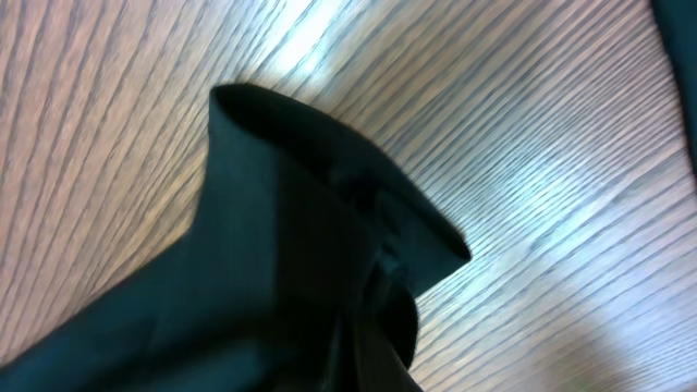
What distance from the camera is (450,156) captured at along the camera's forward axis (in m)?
0.171

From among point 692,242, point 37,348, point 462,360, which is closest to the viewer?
point 692,242

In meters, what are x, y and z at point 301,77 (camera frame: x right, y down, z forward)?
(-0.020, -0.054, 0.162)

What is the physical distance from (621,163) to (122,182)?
0.257m

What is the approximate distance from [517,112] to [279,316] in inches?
6.77

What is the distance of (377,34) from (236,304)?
17.3 cm

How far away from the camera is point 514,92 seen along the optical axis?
155mm

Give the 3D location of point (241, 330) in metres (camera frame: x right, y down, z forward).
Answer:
(-0.067, 0.087, 0.225)

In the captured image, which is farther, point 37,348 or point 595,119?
point 37,348

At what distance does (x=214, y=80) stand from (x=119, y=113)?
0.056 m

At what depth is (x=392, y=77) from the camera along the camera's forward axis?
15.8cm

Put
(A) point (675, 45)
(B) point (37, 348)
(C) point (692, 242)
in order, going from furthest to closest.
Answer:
(B) point (37, 348) > (C) point (692, 242) > (A) point (675, 45)

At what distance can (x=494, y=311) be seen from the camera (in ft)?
0.693

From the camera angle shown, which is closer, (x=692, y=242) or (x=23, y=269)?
(x=692, y=242)

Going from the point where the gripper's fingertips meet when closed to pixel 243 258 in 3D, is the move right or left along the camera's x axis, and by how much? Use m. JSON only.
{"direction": "left", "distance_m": 0.059}

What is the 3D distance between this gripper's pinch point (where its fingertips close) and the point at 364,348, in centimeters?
2.9

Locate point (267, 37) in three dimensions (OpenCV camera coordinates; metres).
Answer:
(-0.034, -0.069, 0.155)

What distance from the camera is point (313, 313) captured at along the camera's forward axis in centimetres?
20.9

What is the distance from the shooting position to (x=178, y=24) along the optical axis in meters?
0.157

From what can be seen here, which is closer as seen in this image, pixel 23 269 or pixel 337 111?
pixel 337 111

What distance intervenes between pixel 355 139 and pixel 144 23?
109 millimetres

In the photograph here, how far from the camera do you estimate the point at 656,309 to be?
19.9cm

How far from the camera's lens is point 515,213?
0.595ft

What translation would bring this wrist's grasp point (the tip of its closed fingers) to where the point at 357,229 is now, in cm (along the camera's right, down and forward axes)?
(0.7, -1.7, 9.3)

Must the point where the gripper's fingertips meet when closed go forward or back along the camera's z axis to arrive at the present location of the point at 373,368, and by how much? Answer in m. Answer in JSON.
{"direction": "back", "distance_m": 0.035}

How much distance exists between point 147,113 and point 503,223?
19.1 cm

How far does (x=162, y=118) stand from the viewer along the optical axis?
0.581 ft
